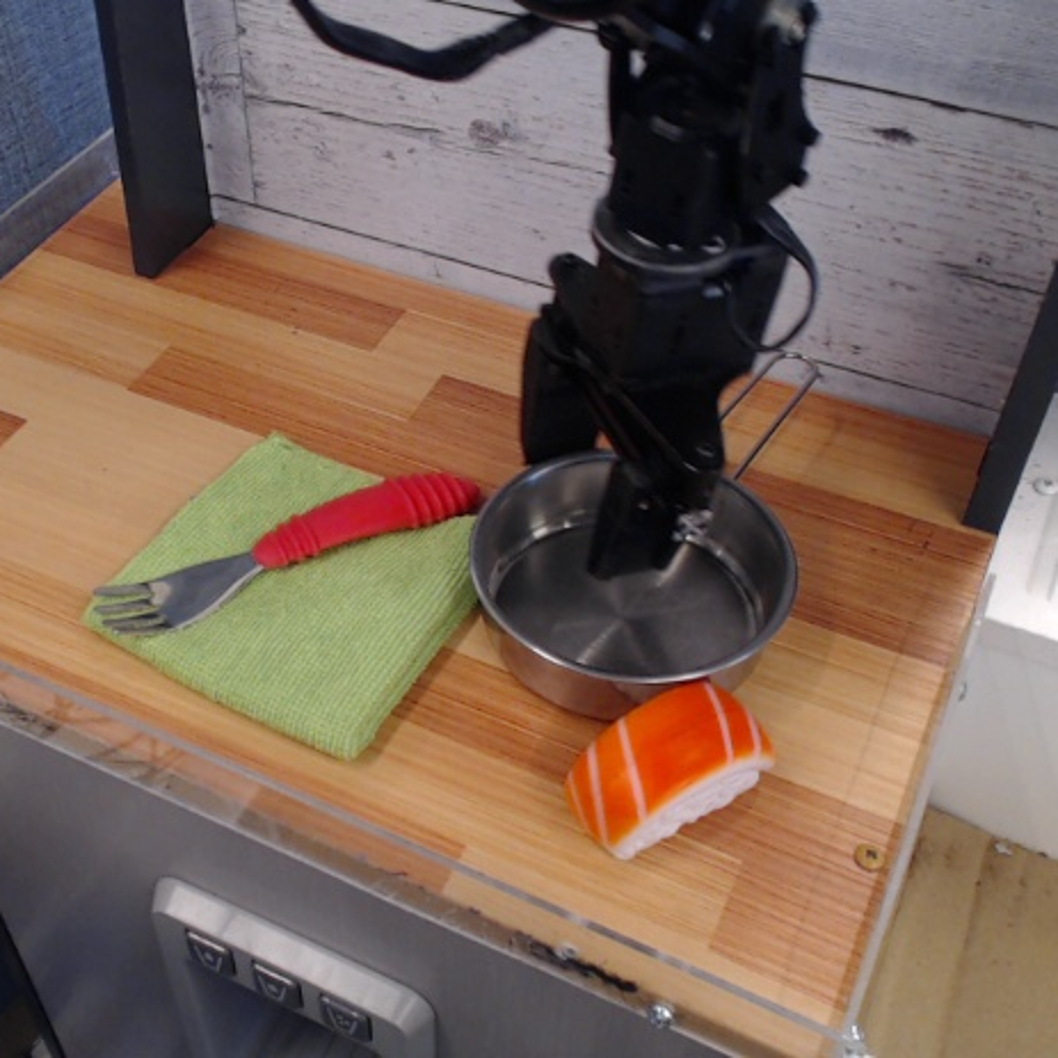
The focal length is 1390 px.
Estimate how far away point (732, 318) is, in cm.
39.6
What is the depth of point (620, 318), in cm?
39.0
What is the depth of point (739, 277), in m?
0.385
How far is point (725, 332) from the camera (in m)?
0.399
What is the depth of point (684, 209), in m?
0.360
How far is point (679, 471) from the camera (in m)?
0.394
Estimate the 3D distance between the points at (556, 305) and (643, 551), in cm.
8.6
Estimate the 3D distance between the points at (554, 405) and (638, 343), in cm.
6.9
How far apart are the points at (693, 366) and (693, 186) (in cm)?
6.5
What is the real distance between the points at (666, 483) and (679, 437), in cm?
1.6
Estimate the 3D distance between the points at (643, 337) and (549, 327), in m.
0.057
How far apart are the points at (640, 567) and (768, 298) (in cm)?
9.3
